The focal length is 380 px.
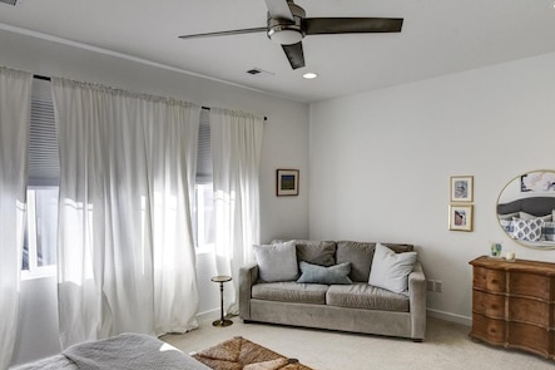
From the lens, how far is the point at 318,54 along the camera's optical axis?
11.8 feet

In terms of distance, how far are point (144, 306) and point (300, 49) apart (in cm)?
273

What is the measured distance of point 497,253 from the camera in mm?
3739

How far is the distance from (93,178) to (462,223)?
12.3 feet

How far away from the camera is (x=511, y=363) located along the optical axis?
3105mm

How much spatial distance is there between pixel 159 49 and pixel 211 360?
8.74ft

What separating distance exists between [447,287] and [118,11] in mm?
4117

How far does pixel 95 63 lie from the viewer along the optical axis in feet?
11.5

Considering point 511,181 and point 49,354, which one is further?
point 511,181

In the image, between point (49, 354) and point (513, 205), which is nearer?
point (49, 354)

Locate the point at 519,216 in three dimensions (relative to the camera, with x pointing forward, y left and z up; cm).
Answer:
(372, -241, -32)

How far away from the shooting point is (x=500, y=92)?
3908 millimetres

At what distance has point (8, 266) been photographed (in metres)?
2.88

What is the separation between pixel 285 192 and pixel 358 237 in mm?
1171

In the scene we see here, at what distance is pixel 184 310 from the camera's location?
3.94 m

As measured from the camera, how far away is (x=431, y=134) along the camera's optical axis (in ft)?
14.4

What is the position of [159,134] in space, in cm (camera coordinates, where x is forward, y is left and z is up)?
(384, 117, 49)

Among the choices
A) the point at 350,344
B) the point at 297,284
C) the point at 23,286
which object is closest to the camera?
the point at 23,286

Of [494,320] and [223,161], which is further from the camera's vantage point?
[223,161]

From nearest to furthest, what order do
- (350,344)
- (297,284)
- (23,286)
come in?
1. (23,286)
2. (350,344)
3. (297,284)

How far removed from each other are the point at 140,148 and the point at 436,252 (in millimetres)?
3399

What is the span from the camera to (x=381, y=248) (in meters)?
4.24

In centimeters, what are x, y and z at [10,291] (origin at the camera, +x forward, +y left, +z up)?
(287, 204, -82)
